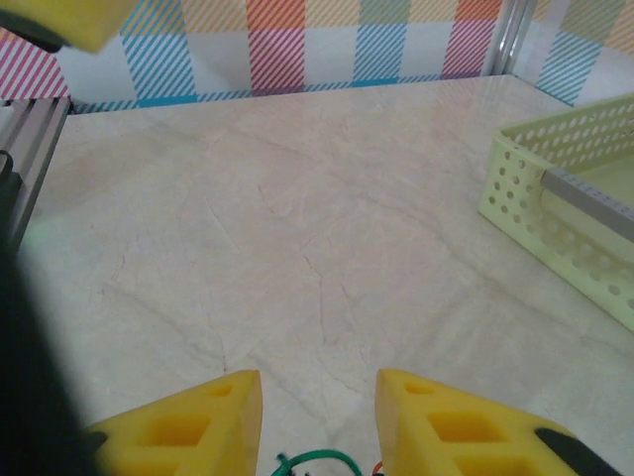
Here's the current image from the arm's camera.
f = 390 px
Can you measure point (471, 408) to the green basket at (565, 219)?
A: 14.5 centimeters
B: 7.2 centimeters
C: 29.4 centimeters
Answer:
C
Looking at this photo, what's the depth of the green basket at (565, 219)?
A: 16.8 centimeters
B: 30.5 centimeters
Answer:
B
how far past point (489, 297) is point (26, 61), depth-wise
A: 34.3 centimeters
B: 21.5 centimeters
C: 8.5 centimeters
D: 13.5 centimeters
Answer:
B
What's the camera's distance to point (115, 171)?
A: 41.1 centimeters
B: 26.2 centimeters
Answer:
A
